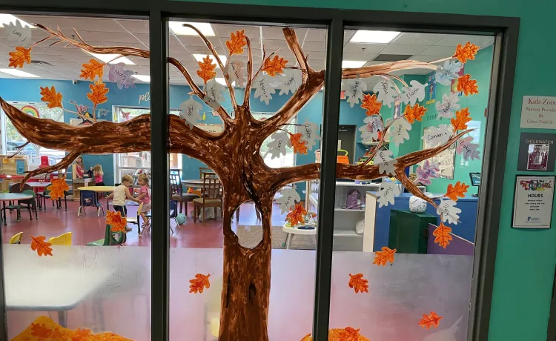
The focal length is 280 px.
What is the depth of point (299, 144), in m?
1.52
